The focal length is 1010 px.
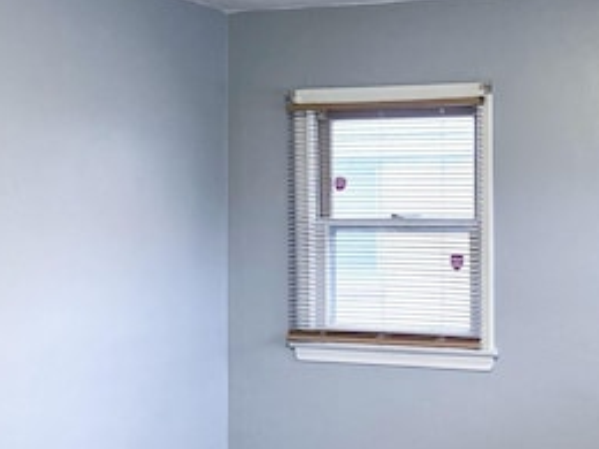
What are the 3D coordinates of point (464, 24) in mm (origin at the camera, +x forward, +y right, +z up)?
(3671, 602, 730)

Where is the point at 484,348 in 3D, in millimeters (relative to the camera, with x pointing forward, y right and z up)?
(3600, 671, -451)

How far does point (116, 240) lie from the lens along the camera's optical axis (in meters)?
3.56

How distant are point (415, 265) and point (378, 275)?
0.52 ft

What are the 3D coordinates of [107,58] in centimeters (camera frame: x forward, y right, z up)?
(353, -63, 55)

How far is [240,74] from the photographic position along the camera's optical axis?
162 inches

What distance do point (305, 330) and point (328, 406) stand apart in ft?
1.01

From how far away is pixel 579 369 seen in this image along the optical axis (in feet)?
11.3

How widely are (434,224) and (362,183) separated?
343mm

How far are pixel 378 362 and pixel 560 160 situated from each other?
3.36ft

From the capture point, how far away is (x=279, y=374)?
13.2 ft

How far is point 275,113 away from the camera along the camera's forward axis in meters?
4.04

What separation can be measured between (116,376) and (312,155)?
110 centimetres

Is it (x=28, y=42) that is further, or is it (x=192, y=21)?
(x=192, y=21)

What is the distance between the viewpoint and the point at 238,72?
4.11 meters

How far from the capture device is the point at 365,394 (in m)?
3.84

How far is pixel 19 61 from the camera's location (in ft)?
10.5

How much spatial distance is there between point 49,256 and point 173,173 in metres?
0.70

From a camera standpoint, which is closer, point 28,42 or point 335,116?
point 28,42

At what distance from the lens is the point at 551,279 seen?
11.5 ft
